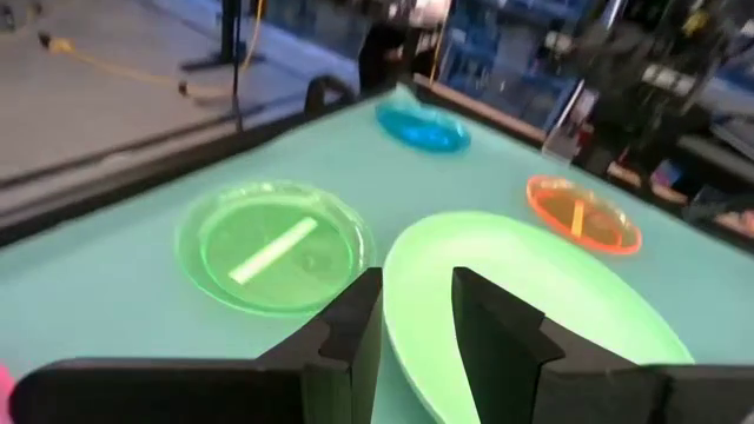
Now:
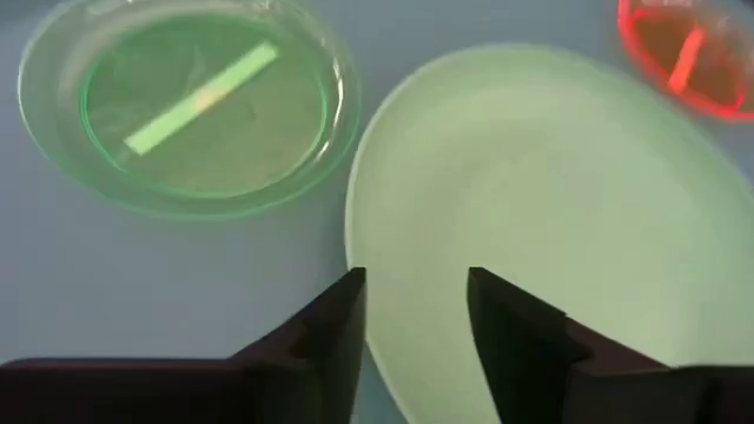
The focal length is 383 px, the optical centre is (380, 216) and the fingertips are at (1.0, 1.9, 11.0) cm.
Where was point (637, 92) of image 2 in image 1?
[546, 236]
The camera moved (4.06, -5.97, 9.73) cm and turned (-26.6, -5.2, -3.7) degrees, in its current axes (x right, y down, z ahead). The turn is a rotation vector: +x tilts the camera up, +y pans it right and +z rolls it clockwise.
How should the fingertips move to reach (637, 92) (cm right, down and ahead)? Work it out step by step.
Same point in image 1: (546, 236)
Lens distortion: small
Without the rotation = (546, 236) rotated by (26.6, 5.2, 3.7) degrees = (610, 59)
Shift in y = 59 - 92 = -33 px
Pixels from centre = 59 - 216 = -157 px
Depth = (focal length * move down - pixels from centre * move ahead) / shift = (383 * (-5.97) - (-157) * 9.73) / (-33) = (-2286.51 - (-1527.61)) / (-33) = -758.9 / (-33) = 23.0 cm
Right of the camera ~ 15.7 cm
Down from the camera ~ -7.5 cm
From the fingertips = (right, down, depth) - fingertips = (15.7, -7.5, 23.0) - (1.0, 1.9, 11.0) = (14.7, -9.4, 12.0) cm
If I closed now, would that point be between the fingertips? no
